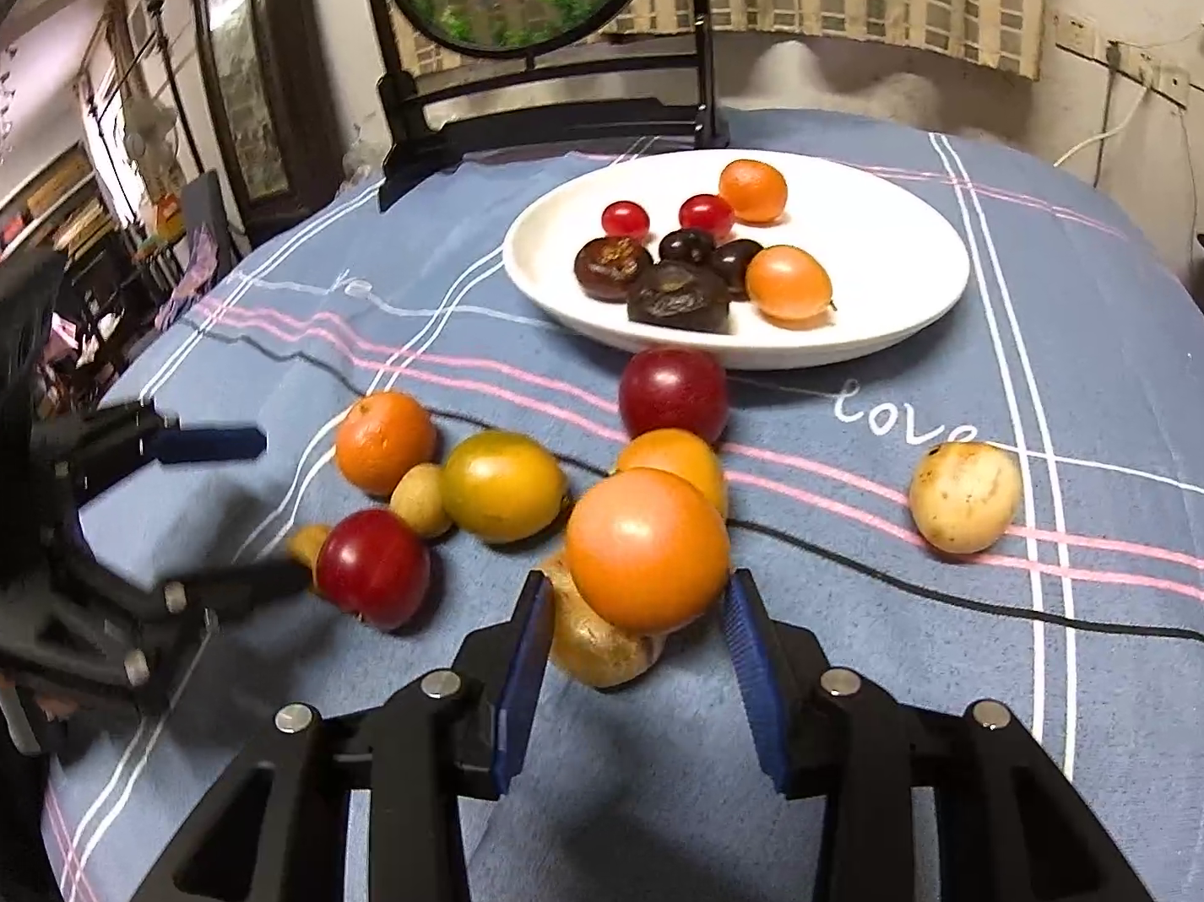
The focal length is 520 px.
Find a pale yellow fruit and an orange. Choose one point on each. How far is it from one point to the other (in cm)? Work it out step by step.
Pale yellow fruit: pixel (967, 487), depth ≈ 13.5 cm
Orange: pixel (648, 544), depth ≈ 10.4 cm
Offset in the image plane ≈ 9.7 cm
Depth offset = 13.5 − 10.4 = 3.1 cm
Straight-line distance = √(offset in the image plane² + depth offset²) = √(9.7² + 3.1²) = 10.2 cm
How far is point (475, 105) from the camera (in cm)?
107.2
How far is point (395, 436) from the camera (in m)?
0.182
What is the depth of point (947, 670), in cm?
12.5
